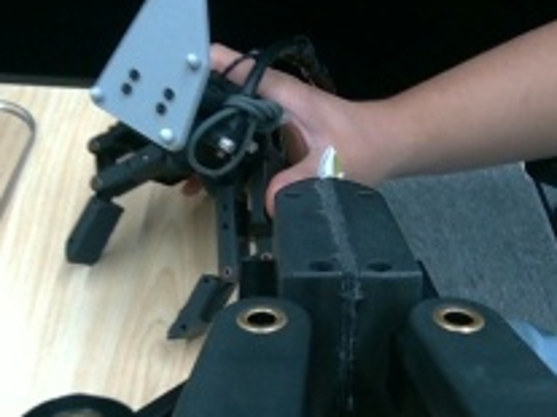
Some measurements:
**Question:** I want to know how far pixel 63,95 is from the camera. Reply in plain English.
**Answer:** 463mm, roughly.

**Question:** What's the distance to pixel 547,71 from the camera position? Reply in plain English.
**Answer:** Roughly 360mm.

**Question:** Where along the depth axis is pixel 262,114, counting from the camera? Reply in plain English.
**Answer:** It's roughly 259mm from the lens.

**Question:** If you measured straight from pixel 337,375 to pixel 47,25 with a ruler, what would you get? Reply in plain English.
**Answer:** Roughly 489mm in a straight line.

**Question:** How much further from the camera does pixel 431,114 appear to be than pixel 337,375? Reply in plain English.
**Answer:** Roughly 263mm.

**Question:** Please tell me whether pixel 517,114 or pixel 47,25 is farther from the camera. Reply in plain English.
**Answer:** Pixel 47,25 is more distant.

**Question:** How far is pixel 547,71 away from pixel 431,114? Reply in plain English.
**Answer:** Around 78mm.

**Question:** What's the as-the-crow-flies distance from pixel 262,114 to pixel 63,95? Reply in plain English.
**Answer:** They're about 265mm apart.

